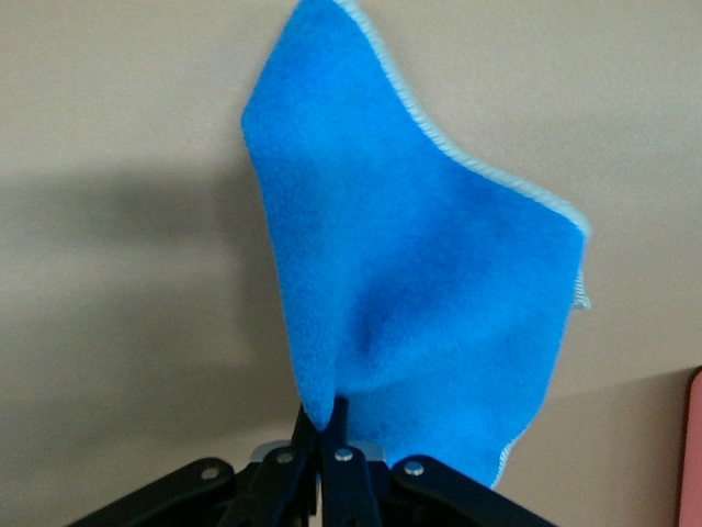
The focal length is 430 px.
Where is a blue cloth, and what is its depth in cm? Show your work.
Position in the image: (428, 264)
Edges: (243, 128), (540, 406)
Span in the image = √((540 − 243)² + (406 − 128)²) = 407 px
Real span ≈ 18.4 cm
Depth = focal length × real span ÷ span in the image = 430 × 18.4 ÷ 407 = 19.4 cm
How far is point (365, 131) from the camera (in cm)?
17.2
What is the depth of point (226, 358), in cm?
18.9
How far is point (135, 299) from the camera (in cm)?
17.8
